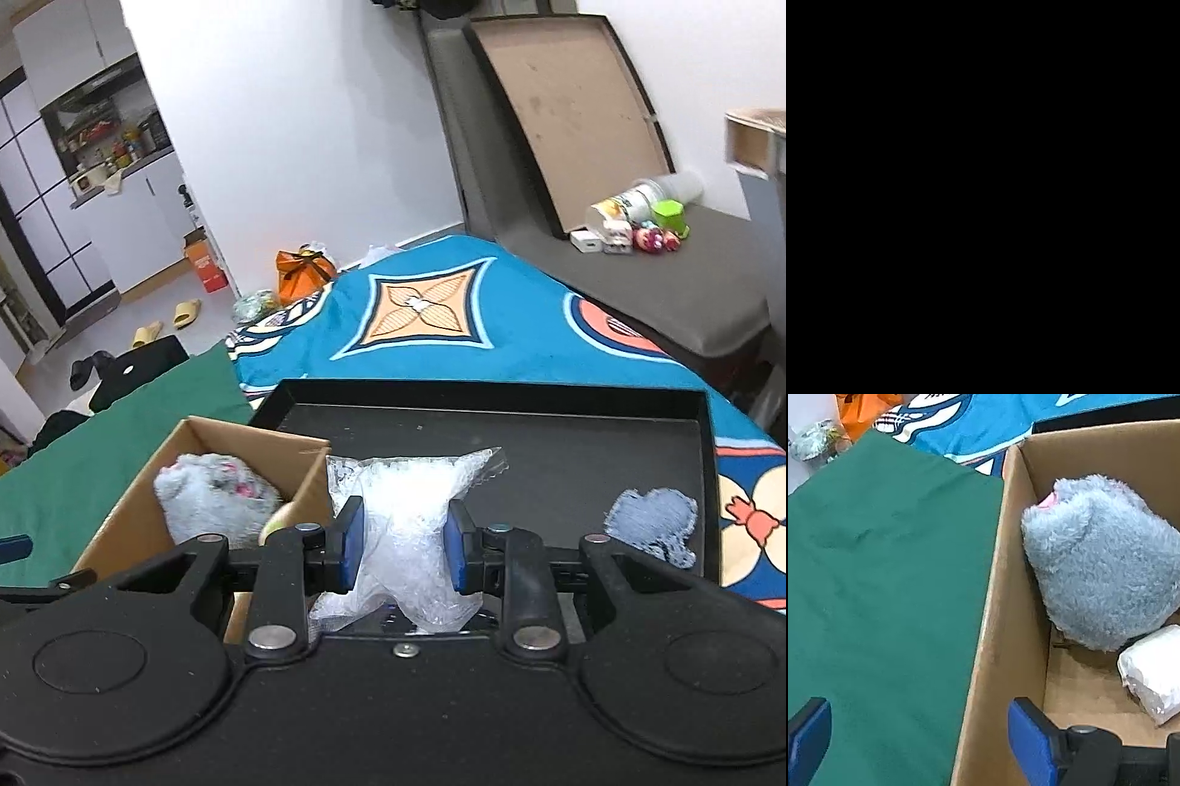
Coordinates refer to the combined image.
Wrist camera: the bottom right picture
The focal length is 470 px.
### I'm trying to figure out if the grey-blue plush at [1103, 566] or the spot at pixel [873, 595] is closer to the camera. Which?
grey-blue plush at [1103, 566]

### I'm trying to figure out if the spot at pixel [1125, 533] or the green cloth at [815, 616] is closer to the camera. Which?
spot at pixel [1125, 533]

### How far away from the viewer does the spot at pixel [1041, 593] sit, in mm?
240

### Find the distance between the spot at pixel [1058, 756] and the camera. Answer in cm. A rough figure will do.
10

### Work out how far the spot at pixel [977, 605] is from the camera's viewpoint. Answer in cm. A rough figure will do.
32

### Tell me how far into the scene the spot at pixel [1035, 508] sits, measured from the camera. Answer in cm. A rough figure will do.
21

